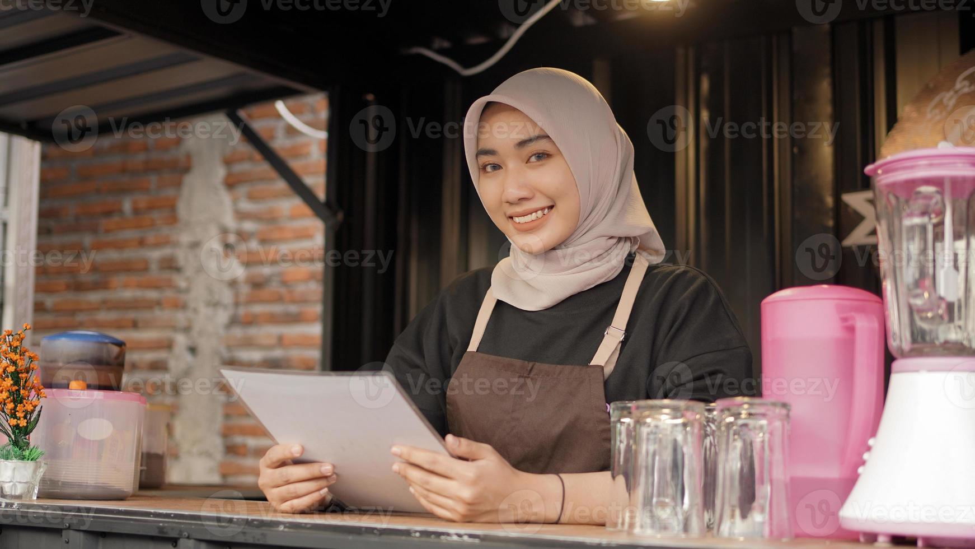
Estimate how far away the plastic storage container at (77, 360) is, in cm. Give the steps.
Edge pixels: (39, 360), (125, 360)
True size ≈ 11.0 cm
Apparent size = 125 - 39 = 86 px
Focal length ≈ 2780 px
Depth = focal length · true size / apparent size = 2780 · 11.0 / 86 = 355.6 cm
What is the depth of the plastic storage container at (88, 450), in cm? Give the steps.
Edge pixels: (31, 440), (141, 440)
True size ≈ 13.6 cm
Apparent size = 141 - 31 = 110 px
Depth = focal length · true size / apparent size = 2780 · 13.6 / 110 = 343.7 cm
